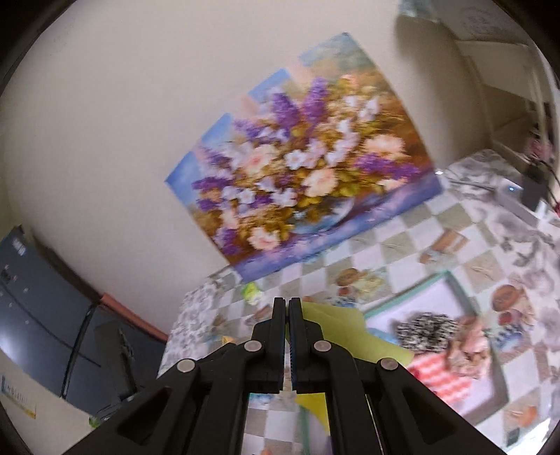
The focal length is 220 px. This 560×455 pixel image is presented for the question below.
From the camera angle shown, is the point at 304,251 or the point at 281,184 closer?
the point at 281,184

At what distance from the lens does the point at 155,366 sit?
4.236 ft

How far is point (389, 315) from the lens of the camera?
0.307m

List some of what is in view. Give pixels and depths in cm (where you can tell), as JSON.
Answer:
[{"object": "green cloth", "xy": [336, 325]}, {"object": "cream wall", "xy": [123, 105]}, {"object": "dark cabinet", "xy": [38, 315]}, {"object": "flower painting", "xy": [301, 175], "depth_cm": 43.6}, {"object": "tray", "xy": [403, 308], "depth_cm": 29.8}]

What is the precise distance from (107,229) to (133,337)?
1022mm

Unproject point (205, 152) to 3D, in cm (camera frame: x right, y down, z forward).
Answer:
(-18.8, -22.6, 45.7)

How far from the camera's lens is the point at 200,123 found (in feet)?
1.432

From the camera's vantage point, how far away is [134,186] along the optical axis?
57.7 cm

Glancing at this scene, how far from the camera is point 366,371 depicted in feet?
0.217

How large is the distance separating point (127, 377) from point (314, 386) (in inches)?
6.58

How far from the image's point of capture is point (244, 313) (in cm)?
56.3

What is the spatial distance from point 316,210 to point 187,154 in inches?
13.96

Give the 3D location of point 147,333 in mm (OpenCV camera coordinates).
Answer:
(-1118, 712, 1409)

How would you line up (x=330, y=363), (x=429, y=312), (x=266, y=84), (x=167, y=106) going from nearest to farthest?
(x=330, y=363) < (x=429, y=312) < (x=266, y=84) < (x=167, y=106)

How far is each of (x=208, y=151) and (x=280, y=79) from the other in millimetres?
236

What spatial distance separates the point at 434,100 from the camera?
12.29 inches

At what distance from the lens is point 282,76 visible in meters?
0.330

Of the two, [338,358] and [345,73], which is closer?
[338,358]
